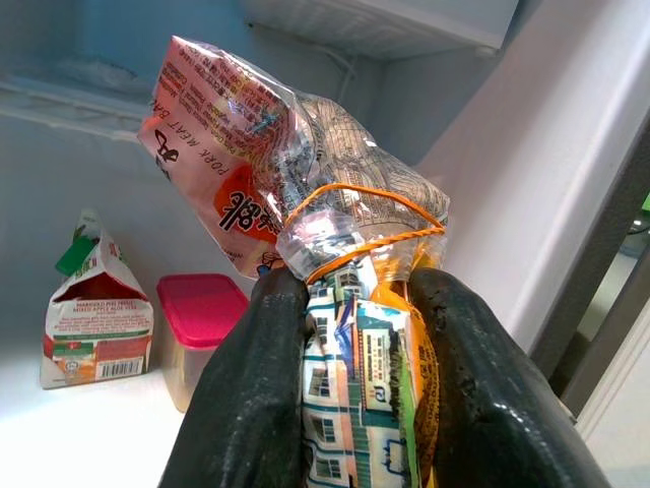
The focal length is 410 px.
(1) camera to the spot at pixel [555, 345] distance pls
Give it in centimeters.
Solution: Approx. 20.1 cm.
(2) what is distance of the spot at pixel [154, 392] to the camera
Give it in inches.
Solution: Approx. 11.7 in.
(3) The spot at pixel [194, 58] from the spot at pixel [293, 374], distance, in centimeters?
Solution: Approx. 7.5 cm.
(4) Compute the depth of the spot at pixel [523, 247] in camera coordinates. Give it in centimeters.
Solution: Approx. 21.6 cm.
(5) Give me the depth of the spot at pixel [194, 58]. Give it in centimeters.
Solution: Approx. 9.5 cm.
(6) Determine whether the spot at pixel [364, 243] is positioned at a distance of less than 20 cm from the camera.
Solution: Yes.
